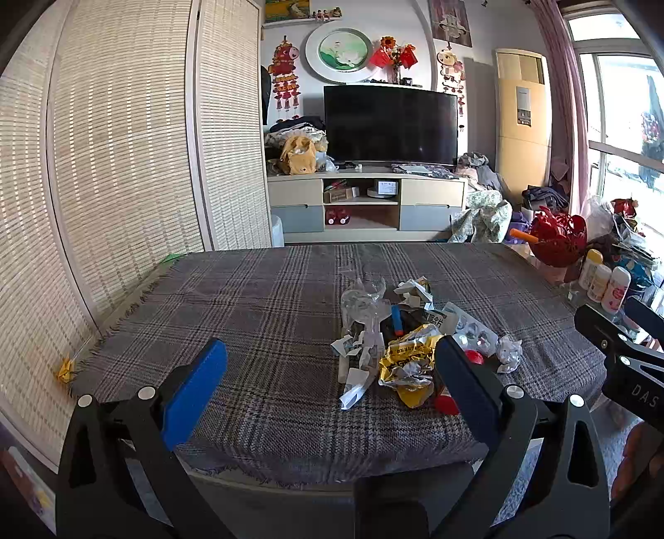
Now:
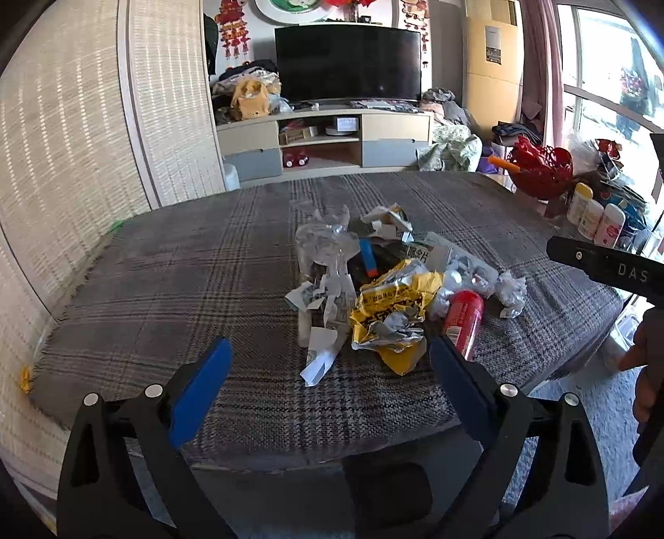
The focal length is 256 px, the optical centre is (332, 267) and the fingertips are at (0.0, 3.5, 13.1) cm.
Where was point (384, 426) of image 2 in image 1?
[395, 443]
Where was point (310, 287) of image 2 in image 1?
[350, 340]
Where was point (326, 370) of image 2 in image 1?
[357, 399]
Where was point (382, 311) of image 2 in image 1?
[402, 360]
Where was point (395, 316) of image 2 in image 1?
[412, 364]
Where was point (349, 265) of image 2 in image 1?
[381, 325]
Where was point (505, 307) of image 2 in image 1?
[502, 364]
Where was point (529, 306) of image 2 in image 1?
[524, 364]
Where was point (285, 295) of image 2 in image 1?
[331, 343]
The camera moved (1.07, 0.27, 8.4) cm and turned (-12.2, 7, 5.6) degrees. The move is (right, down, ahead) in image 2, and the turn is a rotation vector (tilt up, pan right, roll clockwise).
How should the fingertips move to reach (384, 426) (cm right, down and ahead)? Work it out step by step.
Match in image 1: (395, 443)
Lens distortion: too large to triangulate
Estimated depth: about 16.9 cm
Right of the camera: about 4.1 cm
Down from the camera: about 12.4 cm
From the fingertips = (right, down, depth) - fingertips = (4.1, 12.4, 16.9) - (0.0, 3.5, 13.1) = (4.1, 8.9, 3.8) cm
Between the fingers? no
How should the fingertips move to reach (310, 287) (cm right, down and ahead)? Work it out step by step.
Match in image 1: (350, 340)
Lens distortion: small
With the camera's turn undone = (350, 340) rotated by (12.2, -7, -5.6) degrees = (323, 283)
Disparity in x = 323 - 310 = 13 px
Pixels from centre = 323 - 332 = -9 px
Depth = (focal length * move right - pixels from centre * move ahead) / disparity = (256 * 1.07 - (-9) * 8.4) / 13 = (273.92 - (-75.6)) / 13 = 349.52 / 13 = 26.9 cm
Right of the camera = (x - centre x) * depth / focal length = (310 - 332) * 26.9 / 256 = -2.3 cm
Down from the camera = (y - centre y) * depth / focal length = (287 - 267) * 26.9 / 256 = 2.1 cm
From the fingertips = (right, down, depth) - fingertips = (-2.3, 2.1, 26.9) - (0.0, 3.5, 13.1) = (-2.3, -1.4, 13.8) cm
Between the fingers? no
